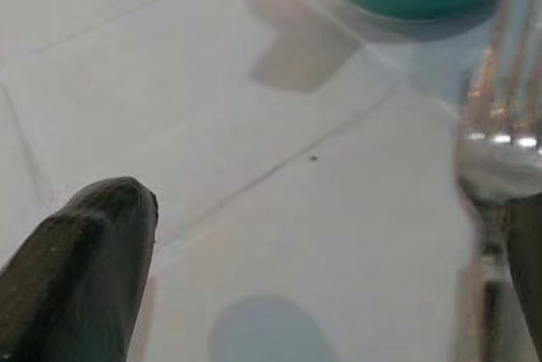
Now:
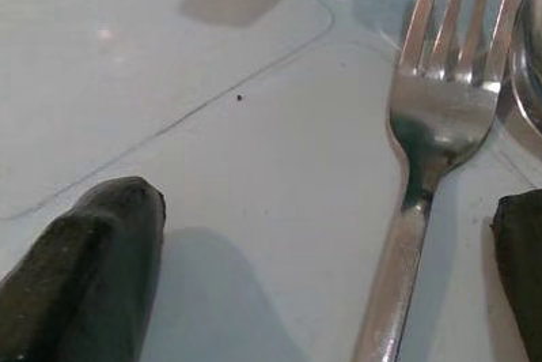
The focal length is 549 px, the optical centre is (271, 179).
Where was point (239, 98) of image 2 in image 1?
[313, 158]
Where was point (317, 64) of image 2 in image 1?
[381, 127]
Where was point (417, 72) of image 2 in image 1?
[481, 137]
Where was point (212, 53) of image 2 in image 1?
[284, 116]
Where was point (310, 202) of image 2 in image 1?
[387, 253]
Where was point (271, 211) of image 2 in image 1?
[352, 262]
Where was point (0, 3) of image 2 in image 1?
[85, 69]
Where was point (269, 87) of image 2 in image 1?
[339, 148]
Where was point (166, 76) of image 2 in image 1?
[244, 138]
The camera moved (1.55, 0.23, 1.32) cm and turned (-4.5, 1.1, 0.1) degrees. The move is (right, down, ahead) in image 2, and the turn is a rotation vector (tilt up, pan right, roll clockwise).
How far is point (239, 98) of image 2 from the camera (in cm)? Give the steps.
Same point in image 1: (313, 158)
Lens distortion: small
Corrected for the turn = (313, 158) rotated by (4.5, -1.1, -0.1) degrees = (303, 115)
Disparity in x = 303 - 239 = 64 px
Pixels from centre = 303 - 271 = 32 px
Depth = (focal length · move right - pixels from centre · move ahead) / disparity = (549 · 1.55 - 32 · 1.32) / 64 = (850.95 - 42.24) / 64 = 808.71 / 64 = 12.6 cm
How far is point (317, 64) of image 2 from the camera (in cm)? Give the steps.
Same point in image 1: (381, 127)
Lens distortion: small
Corrected for the turn = (381, 127) rotated by (4.5, -1.1, -0.1) degrees = (371, 83)
Disparity in x = 371 - 317 = 54 px
Pixels from centre = 371 - 271 = 100 px
Depth = (focal length · move right - pixels from centre · move ahead) / disparity = (549 · 1.55 - 100 · 1.32) / 54 = (850.95 - 132) / 54 = 718.95 / 54 = 13.3 cm
